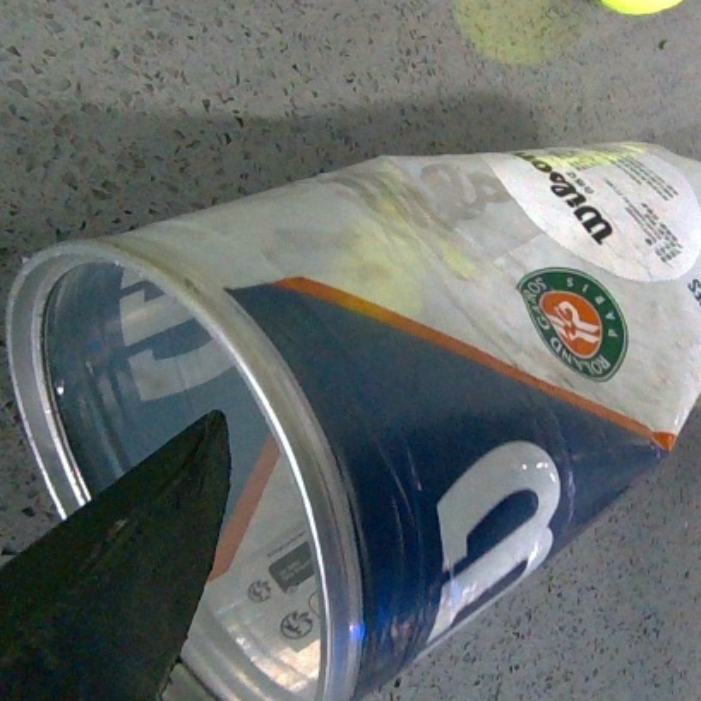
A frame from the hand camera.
<question>As viewed from the wrist camera, by how much is the can at pixel (449,350) above or below the gripper's line? (in centimetres)</question>
<answer>up 0.6 cm</answer>
